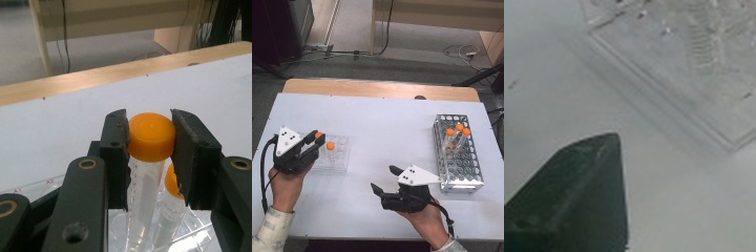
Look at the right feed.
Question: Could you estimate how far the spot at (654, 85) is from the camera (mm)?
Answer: approximately 312 mm

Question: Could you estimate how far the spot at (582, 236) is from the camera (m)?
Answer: approximately 0.081 m

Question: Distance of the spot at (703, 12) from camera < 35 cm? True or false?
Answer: true

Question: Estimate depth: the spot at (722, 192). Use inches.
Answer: approximately 9.6 in

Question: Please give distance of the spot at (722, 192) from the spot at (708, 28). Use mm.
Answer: approximately 77 mm

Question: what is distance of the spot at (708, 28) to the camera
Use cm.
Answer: approximately 23.0 cm

